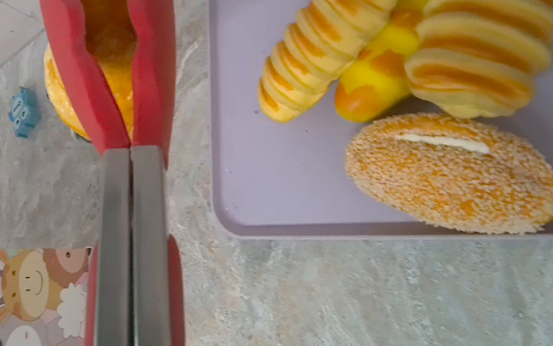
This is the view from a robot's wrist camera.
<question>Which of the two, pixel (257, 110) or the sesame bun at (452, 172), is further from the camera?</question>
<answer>The more distant is pixel (257, 110).</answer>
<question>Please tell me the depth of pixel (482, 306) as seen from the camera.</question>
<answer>It's roughly 31.9 cm from the lens.</answer>
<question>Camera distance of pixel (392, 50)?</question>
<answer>Roughly 32.1 cm.</answer>
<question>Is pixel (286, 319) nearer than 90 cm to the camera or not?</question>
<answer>Yep.</answer>
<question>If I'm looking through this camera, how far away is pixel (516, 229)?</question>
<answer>Pixel (516, 229) sits about 29.0 cm away.</answer>
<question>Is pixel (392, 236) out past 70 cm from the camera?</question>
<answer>Nope.</answer>
